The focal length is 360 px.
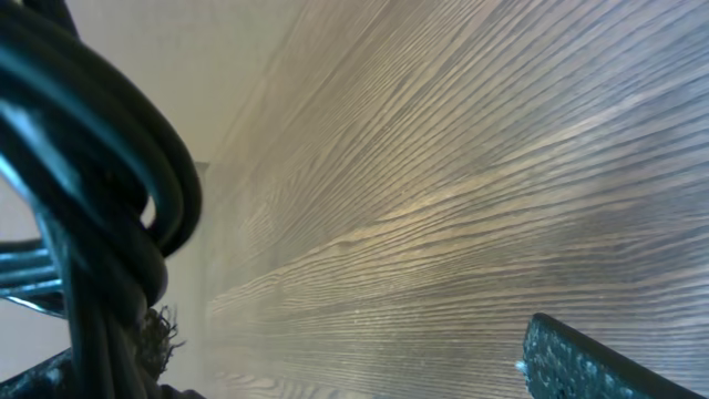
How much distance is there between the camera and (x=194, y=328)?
91.0 centimetres

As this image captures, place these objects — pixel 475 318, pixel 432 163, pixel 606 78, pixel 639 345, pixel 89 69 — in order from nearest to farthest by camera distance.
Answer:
pixel 89 69, pixel 639 345, pixel 606 78, pixel 475 318, pixel 432 163

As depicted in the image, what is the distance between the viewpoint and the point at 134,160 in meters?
0.07

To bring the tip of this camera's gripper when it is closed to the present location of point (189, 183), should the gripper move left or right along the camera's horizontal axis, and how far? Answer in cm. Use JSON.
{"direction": "left", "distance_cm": 3.9}

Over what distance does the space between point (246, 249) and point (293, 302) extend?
22.2 cm

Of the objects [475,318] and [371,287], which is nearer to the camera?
[475,318]

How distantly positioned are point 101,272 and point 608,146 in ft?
0.76

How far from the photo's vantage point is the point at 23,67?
64mm

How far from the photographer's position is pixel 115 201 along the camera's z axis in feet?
0.25

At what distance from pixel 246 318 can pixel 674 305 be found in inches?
24.36

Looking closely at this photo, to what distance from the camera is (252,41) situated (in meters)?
0.61

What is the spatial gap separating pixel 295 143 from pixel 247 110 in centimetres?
26.6

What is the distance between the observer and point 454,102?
288 millimetres

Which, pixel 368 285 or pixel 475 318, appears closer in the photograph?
pixel 475 318

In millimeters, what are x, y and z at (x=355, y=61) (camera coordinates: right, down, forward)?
(4, -158, 418)

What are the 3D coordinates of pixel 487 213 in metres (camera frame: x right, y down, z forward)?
(0.097, 0.011, 0.255)

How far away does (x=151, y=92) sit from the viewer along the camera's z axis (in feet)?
2.31

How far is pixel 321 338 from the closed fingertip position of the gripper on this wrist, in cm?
36.4

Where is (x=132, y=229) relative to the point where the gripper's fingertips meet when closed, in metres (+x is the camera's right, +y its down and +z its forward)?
(-0.048, -0.028, -0.016)

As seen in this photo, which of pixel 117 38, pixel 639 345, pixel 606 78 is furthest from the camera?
pixel 117 38

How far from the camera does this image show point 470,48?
280 mm

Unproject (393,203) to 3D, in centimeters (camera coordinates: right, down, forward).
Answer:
(4.0, 0.5, 34.1)

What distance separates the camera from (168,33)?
575 millimetres

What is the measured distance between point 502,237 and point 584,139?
7.9 centimetres

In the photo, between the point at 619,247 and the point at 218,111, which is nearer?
the point at 619,247

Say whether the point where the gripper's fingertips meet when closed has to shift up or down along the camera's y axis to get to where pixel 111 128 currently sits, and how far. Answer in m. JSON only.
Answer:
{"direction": "up", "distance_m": 0.049}

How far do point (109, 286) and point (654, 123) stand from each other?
9.26 inches
